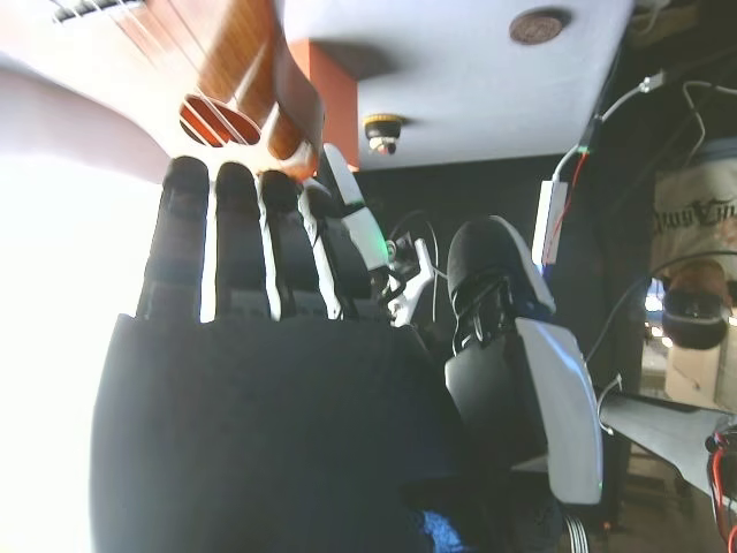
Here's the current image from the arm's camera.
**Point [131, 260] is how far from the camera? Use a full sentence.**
From the lens, point [131, 260] is about 449mm away.

